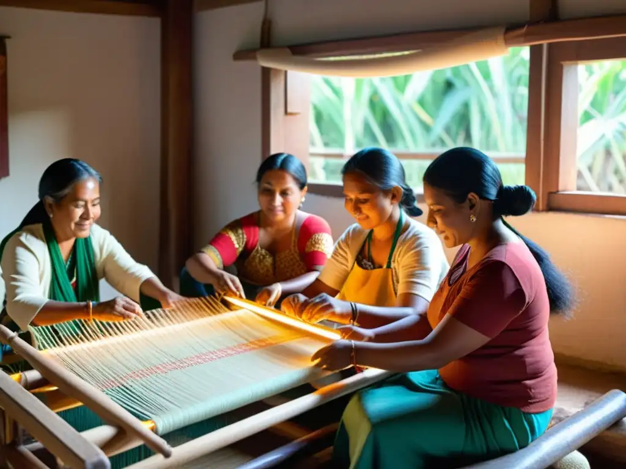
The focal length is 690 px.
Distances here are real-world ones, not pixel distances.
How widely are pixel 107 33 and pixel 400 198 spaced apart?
2646 mm

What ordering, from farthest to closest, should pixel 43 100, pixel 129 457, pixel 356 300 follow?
pixel 43 100 → pixel 356 300 → pixel 129 457

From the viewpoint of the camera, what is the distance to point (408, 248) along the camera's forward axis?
2.19 meters

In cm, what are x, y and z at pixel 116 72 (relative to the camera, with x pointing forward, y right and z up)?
(417, -120, 99)

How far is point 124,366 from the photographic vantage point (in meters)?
1.72

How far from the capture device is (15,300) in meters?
2.27

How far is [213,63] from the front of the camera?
13.8ft

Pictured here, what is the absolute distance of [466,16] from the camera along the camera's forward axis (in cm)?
294

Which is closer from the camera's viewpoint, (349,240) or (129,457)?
(129,457)

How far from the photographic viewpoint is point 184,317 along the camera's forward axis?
6.91 ft

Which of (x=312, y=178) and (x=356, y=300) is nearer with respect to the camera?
(x=356, y=300)

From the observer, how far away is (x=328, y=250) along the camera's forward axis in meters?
2.89

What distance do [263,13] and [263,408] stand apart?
225cm

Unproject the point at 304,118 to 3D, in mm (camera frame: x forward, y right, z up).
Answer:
(4012, -52, 682)

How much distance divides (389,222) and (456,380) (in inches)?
26.8

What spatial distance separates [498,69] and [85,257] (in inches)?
129

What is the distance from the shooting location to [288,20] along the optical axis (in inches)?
147

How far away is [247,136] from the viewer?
159 inches

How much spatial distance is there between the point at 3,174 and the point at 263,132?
144 cm

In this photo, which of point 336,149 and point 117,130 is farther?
point 336,149

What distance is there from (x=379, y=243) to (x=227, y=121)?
2.13m

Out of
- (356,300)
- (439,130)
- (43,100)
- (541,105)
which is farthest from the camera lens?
(439,130)

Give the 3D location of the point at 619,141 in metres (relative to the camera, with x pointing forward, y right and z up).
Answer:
(3.80, 1.70, 0.52)
